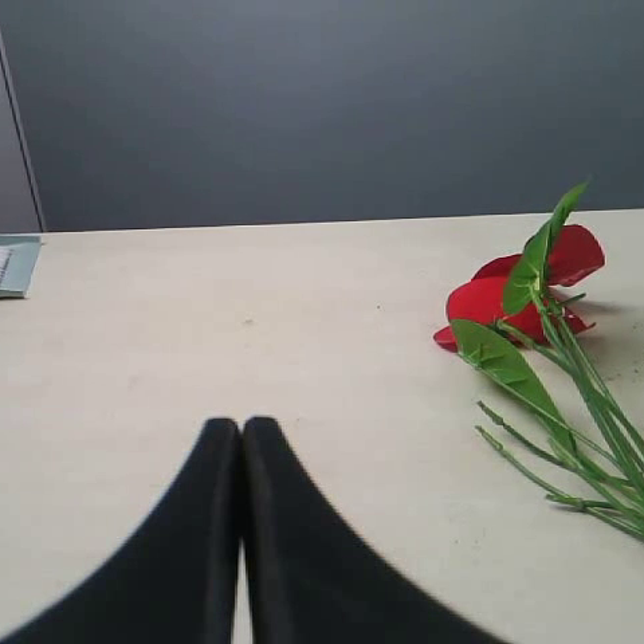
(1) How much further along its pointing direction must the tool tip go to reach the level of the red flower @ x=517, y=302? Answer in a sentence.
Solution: I'd say 31.1 cm.
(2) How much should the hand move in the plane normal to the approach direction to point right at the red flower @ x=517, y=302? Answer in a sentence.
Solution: You'd move 18.8 cm to the right and 9.0 cm down.
